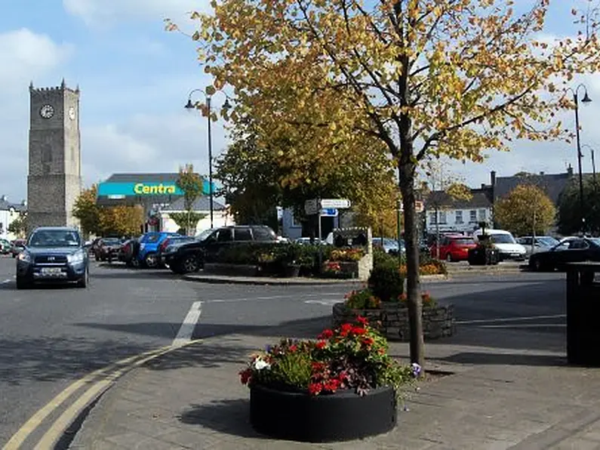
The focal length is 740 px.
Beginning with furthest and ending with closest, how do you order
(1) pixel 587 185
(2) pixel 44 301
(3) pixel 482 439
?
(1) pixel 587 185, (2) pixel 44 301, (3) pixel 482 439

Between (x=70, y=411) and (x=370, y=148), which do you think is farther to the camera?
(x=370, y=148)

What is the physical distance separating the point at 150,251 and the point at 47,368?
25909 mm

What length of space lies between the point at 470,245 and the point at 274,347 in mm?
34313

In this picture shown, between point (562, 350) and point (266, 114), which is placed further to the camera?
point (562, 350)

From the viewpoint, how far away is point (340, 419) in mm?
5504

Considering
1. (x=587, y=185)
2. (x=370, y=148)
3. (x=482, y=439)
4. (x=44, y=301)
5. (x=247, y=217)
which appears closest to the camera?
(x=482, y=439)

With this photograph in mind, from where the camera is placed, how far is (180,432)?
592 centimetres

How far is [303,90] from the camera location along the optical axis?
7.49m

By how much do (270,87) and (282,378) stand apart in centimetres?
339

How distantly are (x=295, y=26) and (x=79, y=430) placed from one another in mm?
4453

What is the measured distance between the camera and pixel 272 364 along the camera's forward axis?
5.93 meters

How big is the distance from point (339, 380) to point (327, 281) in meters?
18.1

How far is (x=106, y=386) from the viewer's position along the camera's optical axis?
8.02 metres

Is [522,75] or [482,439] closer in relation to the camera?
[482,439]

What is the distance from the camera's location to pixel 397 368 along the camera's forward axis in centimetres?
613

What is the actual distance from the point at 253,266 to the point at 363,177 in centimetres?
607

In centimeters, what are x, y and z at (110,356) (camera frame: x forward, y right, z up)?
(995, -256, -178)

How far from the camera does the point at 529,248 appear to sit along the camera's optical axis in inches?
1697

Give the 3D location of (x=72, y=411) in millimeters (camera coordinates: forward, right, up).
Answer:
(6930, -2144, -1750)

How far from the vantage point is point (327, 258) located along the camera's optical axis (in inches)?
1001

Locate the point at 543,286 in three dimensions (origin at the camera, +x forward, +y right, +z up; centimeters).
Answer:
(2080, 688, -174)

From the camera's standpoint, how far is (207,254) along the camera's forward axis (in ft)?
97.4
